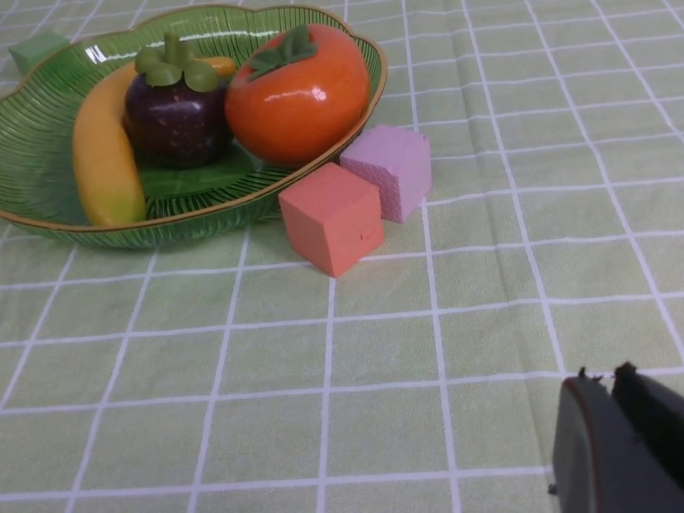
Operator: What's the camera depth reading for the plate near <9, 164>? In cm, please.
Robot: 37.5
Operator: What's the camera depth reading for the spot at <563, 165>? In cm, please.
Robot: 34.8
Operator: What's the camera depth reading for the spot at <231, 292>? In cm, please.
Robot: 31.2
Operator: What's the camera depth reading for the spot at <397, 228>? In cm, please.
Robot: 32.9
Operator: What's the camera depth reading for the spot at <506, 189>? In cm, please.
Robot: 34.0
Operator: What's the camera depth reading for the spot at <588, 157>? In cm, please.
Robot: 34.9
Operator: Which is closest to the camera between the spot at <200, 226> and the spot at <211, 451>?
Robot: spot at <211, 451>
